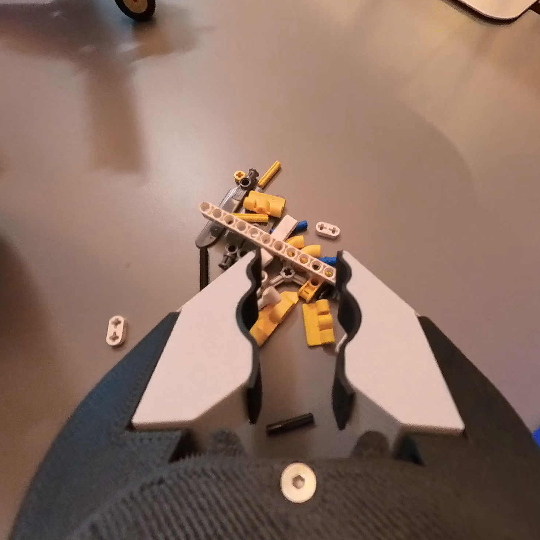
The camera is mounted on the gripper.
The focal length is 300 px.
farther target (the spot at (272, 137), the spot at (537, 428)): The spot at (272, 137)
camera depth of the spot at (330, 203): 197 millimetres
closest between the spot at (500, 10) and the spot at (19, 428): The spot at (19, 428)
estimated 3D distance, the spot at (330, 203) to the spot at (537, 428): 172 millimetres
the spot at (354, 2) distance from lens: 284 millimetres
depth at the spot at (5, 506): 138 millimetres
